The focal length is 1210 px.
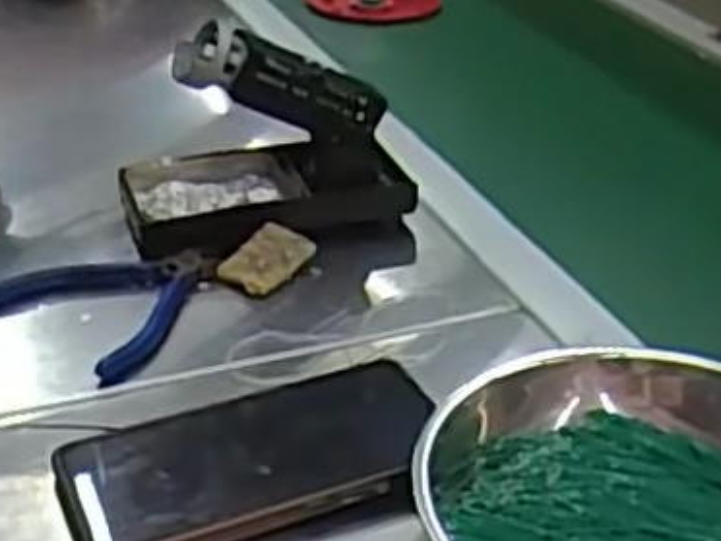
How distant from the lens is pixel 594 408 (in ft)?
1.802

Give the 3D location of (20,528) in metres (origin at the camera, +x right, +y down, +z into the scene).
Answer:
(-0.138, 0.104, 0.493)

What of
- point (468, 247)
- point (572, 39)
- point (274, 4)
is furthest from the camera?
point (274, 4)

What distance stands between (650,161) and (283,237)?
1.573 feet

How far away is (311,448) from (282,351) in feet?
0.300

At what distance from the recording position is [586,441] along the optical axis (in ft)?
1.750

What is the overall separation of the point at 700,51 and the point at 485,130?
0.648ft

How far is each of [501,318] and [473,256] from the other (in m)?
0.082

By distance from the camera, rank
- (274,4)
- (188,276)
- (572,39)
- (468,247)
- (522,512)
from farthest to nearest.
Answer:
(274,4)
(572,39)
(468,247)
(188,276)
(522,512)

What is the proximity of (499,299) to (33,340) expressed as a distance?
0.256 meters

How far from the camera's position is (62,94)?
50.05 inches

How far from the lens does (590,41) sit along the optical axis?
1069 millimetres

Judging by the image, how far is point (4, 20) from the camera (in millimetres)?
1208

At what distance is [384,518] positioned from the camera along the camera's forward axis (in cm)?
50.7

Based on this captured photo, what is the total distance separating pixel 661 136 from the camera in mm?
1054

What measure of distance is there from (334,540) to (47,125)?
35.61 inches

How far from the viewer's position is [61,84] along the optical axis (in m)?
1.263

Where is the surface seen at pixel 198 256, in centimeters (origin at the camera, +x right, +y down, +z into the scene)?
(-9.0, -0.8, 67.4)

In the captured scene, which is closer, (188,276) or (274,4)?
(188,276)

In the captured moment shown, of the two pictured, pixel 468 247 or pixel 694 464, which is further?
pixel 468 247

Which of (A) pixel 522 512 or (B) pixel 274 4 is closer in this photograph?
(A) pixel 522 512

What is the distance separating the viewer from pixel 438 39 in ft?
3.628

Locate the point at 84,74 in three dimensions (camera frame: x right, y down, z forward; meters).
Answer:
(-0.290, -0.205, 1.254)
